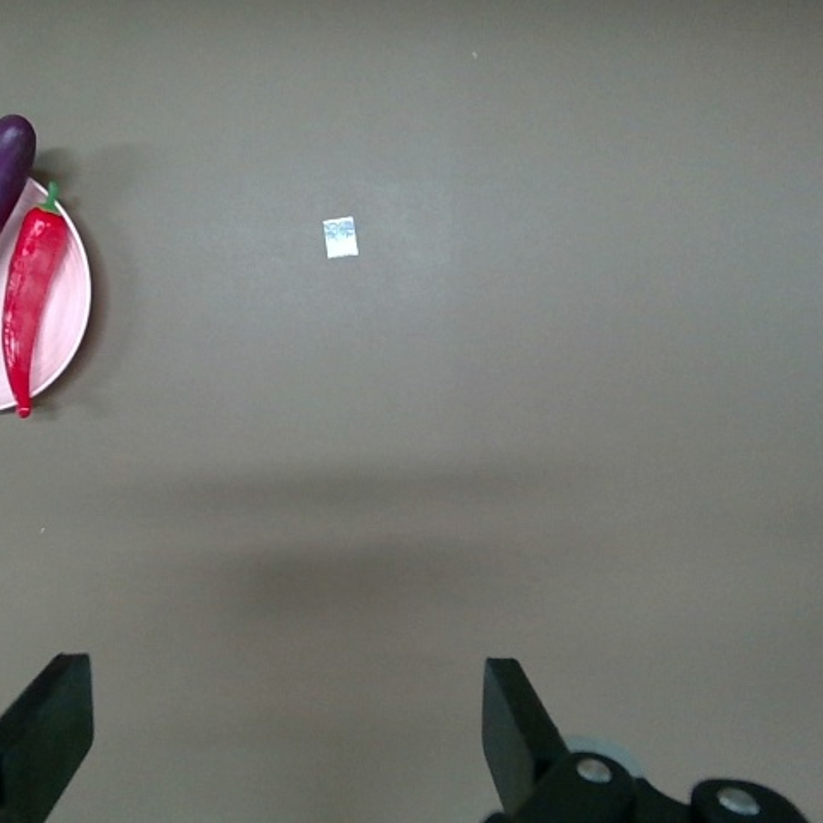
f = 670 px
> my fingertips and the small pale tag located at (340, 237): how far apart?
roughly 0.418 meters
